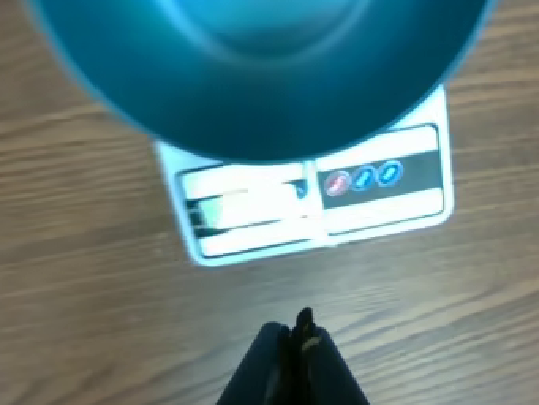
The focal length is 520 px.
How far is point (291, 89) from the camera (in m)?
0.238
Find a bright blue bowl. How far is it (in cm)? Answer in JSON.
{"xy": [260, 10], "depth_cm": 24.2}
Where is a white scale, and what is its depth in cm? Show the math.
Location: (315, 198)
Edge pixels: (176, 208), (449, 154)
Span in the image = sqrt((449 - 176)^2 + (208 - 154)^2) = 278 px
True span ≈ 15.1 cm
Depth = focal length * true span / span in the image = 520 * 15.1 / 278 = 28.2 cm
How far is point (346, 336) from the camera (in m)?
0.327
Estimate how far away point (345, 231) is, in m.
0.292
